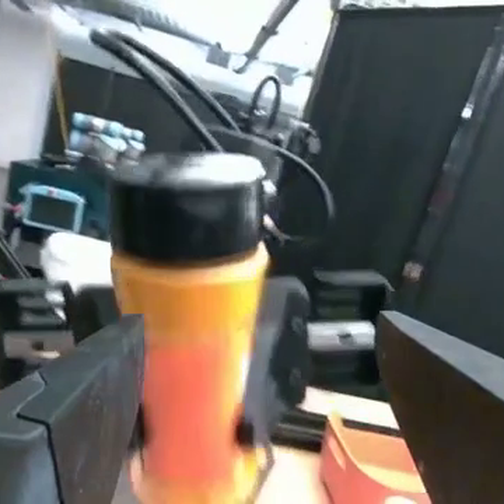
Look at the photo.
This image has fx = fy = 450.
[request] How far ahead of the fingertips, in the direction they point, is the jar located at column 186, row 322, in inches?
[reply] 0.6
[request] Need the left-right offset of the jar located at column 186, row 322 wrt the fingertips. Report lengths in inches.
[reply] 0.7 to the left
